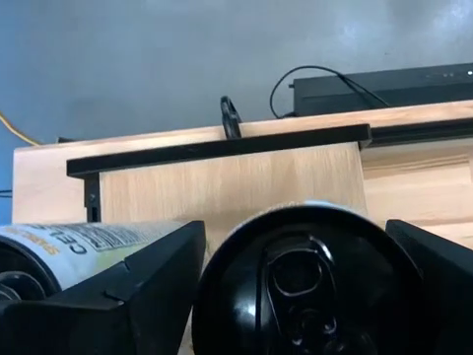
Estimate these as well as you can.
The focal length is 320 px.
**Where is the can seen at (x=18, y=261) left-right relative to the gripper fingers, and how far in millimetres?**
74 mm left or so.

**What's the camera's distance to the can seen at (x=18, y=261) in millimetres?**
Roughly 80 mm from the viewpoint.

